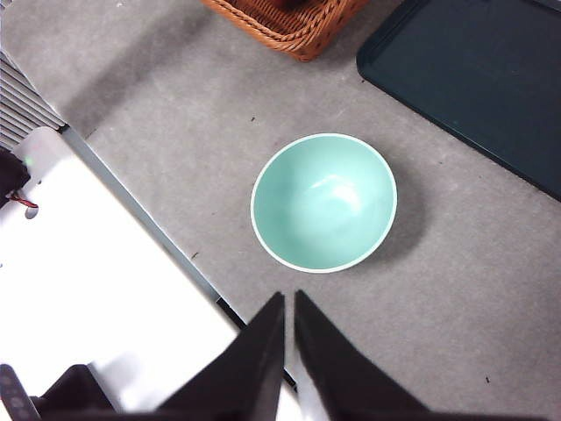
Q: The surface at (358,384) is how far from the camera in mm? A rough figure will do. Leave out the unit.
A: 73
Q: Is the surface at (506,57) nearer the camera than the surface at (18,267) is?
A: yes
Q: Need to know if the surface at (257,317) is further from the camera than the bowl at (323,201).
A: no
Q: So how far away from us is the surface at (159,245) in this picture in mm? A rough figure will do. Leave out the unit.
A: 412
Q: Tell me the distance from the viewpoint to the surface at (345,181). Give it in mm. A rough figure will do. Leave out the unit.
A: 374
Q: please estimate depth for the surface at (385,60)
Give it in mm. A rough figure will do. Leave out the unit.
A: 405
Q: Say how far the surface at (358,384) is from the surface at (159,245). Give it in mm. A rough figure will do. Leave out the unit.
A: 369
